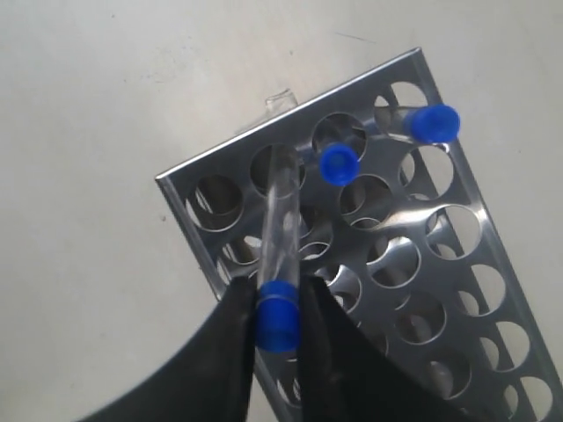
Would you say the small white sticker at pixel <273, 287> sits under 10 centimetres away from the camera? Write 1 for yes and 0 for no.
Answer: Not visible.
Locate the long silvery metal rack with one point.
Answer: <242, 152>
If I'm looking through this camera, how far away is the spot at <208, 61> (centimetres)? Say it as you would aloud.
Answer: Twenty-four centimetres.
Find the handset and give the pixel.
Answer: Not visible.
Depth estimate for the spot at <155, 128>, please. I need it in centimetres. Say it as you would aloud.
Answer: Twenty-three centimetres.
